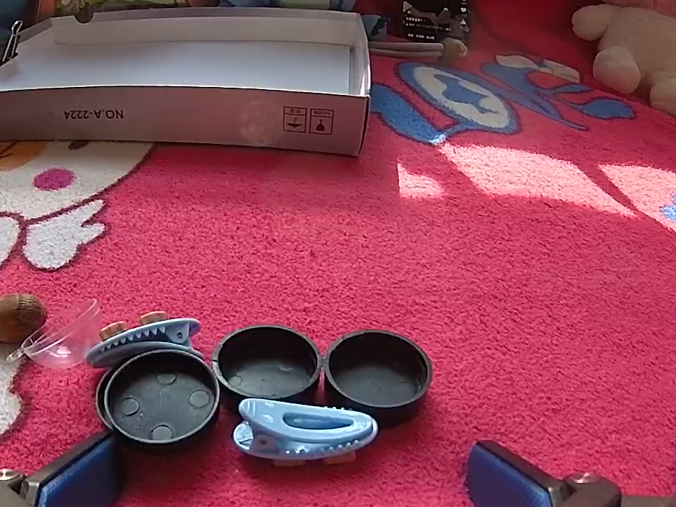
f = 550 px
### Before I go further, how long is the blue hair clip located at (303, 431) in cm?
3.8

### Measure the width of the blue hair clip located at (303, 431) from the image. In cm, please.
1.6

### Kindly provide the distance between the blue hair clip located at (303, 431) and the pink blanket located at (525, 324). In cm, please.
10.2

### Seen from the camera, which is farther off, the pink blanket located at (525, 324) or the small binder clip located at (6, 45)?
small binder clip

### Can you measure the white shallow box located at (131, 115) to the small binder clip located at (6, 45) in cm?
21.4

